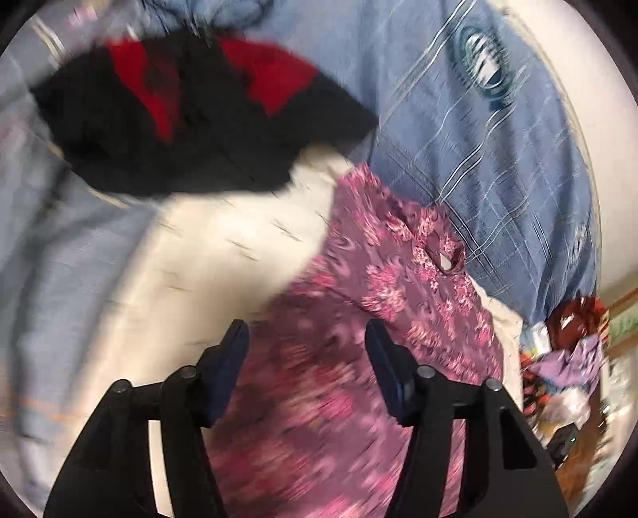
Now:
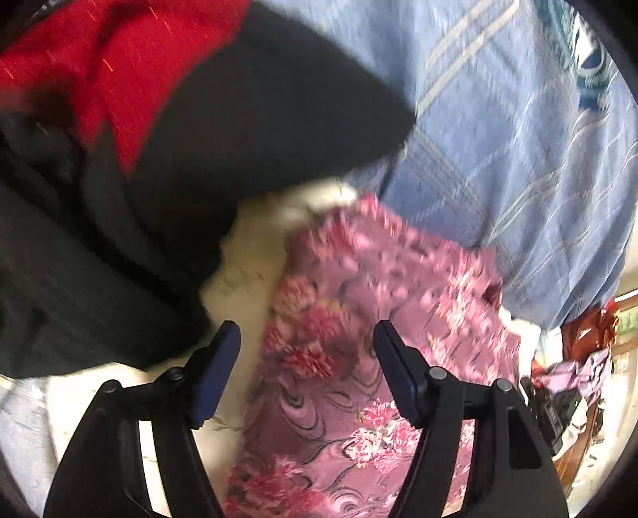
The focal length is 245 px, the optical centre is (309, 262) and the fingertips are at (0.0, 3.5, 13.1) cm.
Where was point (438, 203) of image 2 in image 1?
[401, 172]
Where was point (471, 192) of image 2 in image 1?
[420, 165]
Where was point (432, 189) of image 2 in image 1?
[395, 163]
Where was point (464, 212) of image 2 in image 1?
[419, 179]
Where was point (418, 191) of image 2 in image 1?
[387, 164]
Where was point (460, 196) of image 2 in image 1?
[413, 167]
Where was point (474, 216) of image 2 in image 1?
[426, 183]
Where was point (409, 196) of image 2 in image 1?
[384, 167]
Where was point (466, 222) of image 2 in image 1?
[421, 186]
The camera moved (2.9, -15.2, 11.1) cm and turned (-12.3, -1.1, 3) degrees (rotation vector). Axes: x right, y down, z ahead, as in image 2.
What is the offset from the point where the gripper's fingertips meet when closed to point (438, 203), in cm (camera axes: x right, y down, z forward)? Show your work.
In image 1: (401, 172)
Lens distortion: too large to triangulate
Depth ≈ 16.5 cm
Right of the camera ≈ 9.8 cm
Down from the camera ≈ -4.5 cm
Offset = (right, down, depth) − fingertips = (9.8, -4.5, 16.5) − (0.0, 3.5, 13.1) = (9.8, -8.0, 3.4) cm
Between the fingers? no
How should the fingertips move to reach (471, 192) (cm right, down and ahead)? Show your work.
In image 1: (420, 165)
Lens distortion: too large to triangulate
Depth ≈ 15.0 cm
Right of the camera ≈ 12.3 cm
Down from the camera ≈ -5.3 cm
Offset = (right, down, depth) − fingertips = (12.3, -5.3, 15.0) − (0.0, 3.5, 13.1) = (12.3, -8.8, 1.9) cm
Between the fingers? no
